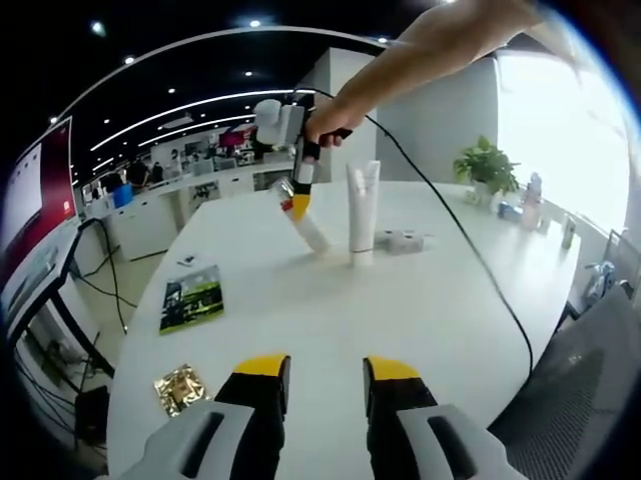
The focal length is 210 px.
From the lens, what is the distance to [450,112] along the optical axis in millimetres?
1909

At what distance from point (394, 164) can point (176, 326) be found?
11.942 ft

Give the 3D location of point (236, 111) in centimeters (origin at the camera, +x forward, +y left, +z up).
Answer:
(409.1, 236.3, 385.1)

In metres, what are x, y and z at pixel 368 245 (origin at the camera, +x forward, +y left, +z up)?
(0.364, -0.069, 0.026)

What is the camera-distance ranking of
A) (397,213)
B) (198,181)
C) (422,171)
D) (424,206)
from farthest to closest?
(422,171), (198,181), (424,206), (397,213)

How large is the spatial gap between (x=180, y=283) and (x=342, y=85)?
2.931 meters

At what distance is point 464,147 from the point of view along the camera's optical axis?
1952 millimetres

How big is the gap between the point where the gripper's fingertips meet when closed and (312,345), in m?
0.129

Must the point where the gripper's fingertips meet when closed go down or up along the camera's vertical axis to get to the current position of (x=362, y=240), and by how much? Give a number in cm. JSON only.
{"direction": "up", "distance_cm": 8.4}

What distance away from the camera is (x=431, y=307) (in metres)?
0.288

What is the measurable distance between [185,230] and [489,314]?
2.748ft

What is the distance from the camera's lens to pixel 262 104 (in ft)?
0.771

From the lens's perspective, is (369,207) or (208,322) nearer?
(208,322)

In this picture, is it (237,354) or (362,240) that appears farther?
(362,240)

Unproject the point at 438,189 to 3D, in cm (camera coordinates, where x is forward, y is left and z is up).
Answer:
(112.1, -67.3, 43.4)

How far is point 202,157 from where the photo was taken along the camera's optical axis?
4183mm

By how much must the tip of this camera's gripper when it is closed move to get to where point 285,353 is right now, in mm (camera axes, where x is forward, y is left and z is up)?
(106, 47, -60)

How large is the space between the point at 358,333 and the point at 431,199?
852 mm

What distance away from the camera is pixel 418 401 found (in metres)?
0.062

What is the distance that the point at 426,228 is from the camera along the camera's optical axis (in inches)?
22.22

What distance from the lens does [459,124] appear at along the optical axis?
187.1cm

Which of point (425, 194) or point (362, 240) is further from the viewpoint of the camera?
point (425, 194)

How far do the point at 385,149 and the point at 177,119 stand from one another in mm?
5071

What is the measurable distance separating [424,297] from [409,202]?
24.15 inches

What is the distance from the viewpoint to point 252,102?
404.6cm

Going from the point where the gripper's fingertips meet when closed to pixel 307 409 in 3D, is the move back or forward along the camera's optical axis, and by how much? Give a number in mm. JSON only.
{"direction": "forward", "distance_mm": 44}

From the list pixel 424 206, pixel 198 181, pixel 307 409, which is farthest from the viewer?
pixel 198 181
